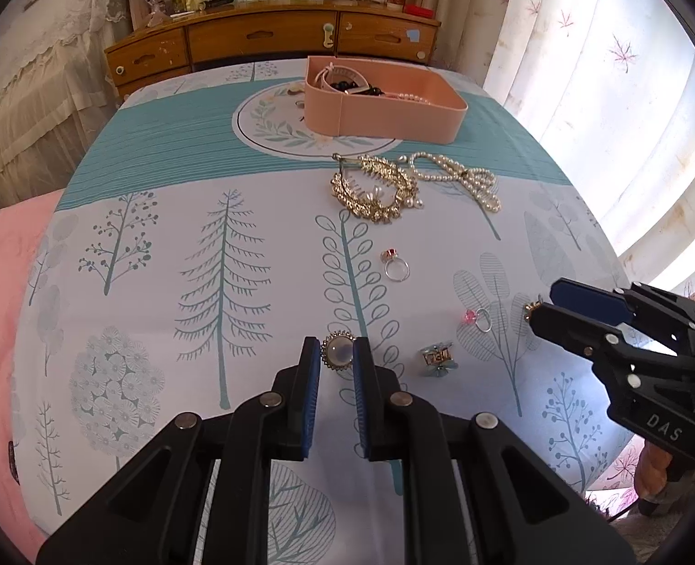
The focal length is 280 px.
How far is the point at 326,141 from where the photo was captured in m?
0.24

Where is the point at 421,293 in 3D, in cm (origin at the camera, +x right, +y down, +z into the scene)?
(4.8, 0.7, 17.7)

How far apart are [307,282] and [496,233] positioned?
0.530ft

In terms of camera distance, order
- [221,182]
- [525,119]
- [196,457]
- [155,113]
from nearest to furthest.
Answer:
[196,457] < [221,182] < [155,113] < [525,119]

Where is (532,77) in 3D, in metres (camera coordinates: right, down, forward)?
(0.406, -0.430, 0.380)

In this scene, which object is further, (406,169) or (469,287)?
(406,169)

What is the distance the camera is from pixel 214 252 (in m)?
0.17

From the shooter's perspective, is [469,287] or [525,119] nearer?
[469,287]

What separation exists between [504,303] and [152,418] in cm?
24.2

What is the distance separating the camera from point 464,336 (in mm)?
166

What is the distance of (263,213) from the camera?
19.5cm

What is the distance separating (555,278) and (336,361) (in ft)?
0.67

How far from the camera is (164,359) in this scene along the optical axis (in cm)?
13.8

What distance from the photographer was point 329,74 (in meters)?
0.27

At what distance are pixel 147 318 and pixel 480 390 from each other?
0.703 feet

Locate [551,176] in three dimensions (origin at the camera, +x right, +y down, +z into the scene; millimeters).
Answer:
(269, -133, 276)

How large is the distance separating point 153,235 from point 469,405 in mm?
248

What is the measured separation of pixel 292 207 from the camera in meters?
0.20

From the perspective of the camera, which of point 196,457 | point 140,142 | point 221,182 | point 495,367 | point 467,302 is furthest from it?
point 140,142

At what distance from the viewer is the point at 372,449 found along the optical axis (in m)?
0.07

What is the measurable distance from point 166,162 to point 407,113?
243 millimetres

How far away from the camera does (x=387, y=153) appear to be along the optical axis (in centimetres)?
24.5

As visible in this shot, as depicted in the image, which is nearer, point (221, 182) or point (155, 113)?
point (221, 182)
